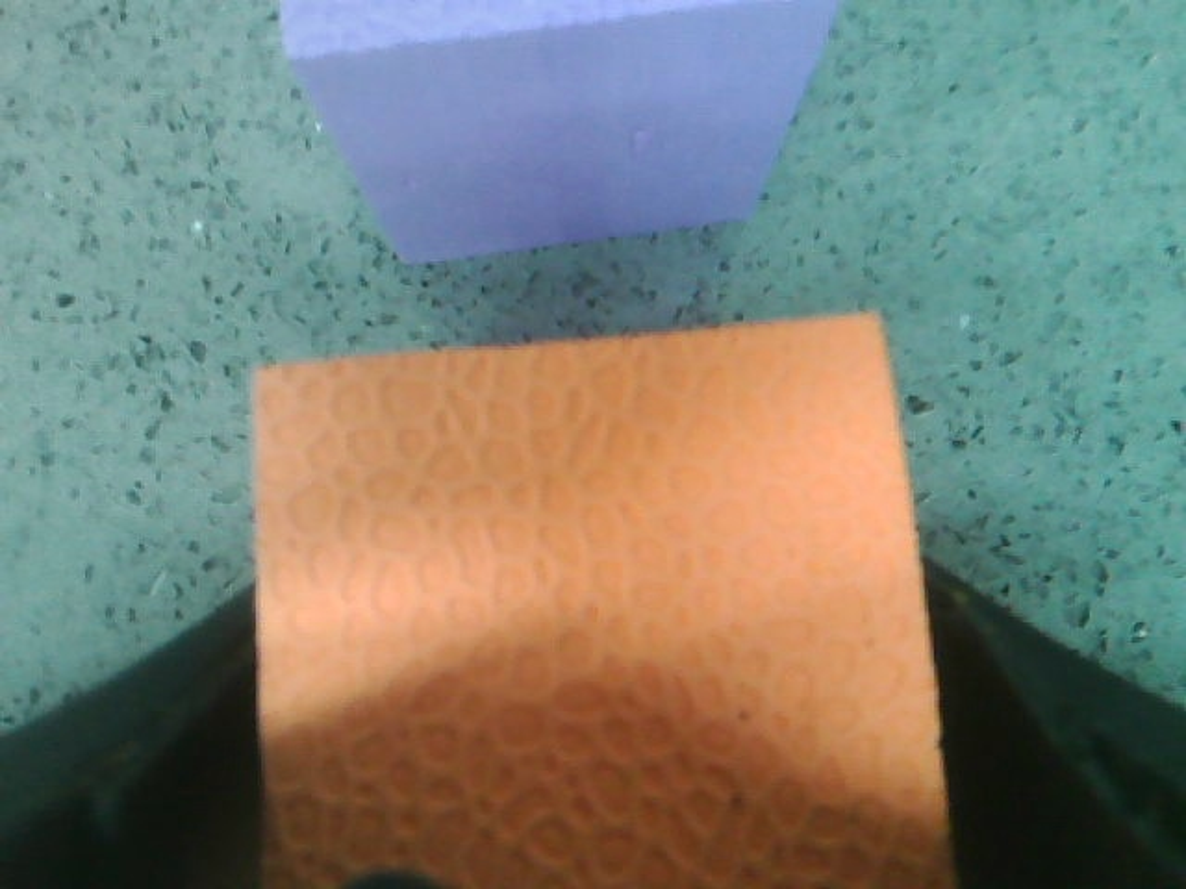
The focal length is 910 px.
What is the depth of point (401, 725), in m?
0.076
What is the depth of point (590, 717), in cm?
7.6
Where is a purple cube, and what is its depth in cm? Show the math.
Location: (495, 125)
Opposite edges: (328, 130), (784, 130)
Apparent size = 784 - 328 = 456 px
True size ~ 5.9 cm
Depth = focal length * true size / apparent size = 910 * 5.9 / 456 = 11.8 cm
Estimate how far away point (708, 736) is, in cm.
7.6
